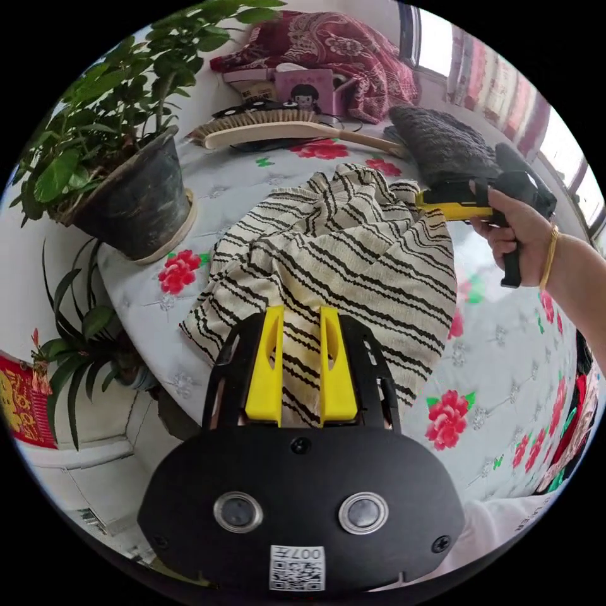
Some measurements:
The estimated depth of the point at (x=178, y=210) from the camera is 19.9 centimetres.
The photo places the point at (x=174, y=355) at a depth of 17.7 centimetres.
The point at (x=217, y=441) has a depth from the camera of 4.5 centimetres.
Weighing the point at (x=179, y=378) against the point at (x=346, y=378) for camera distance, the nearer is the point at (x=346, y=378).
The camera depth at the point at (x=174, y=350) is 17.9 centimetres.
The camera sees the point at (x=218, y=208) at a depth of 24.8 centimetres.
